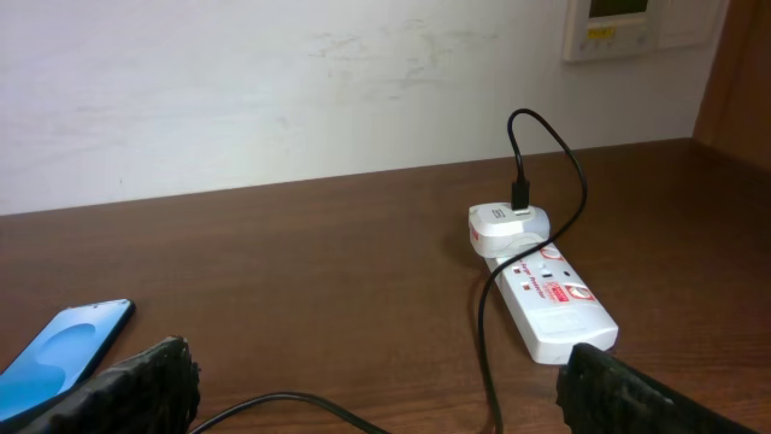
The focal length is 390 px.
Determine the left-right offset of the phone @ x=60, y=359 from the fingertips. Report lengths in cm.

Left by 26.8 cm.

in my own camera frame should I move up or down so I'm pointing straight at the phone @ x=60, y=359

Down.

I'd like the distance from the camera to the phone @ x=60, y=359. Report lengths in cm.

Roughly 32.2 cm.

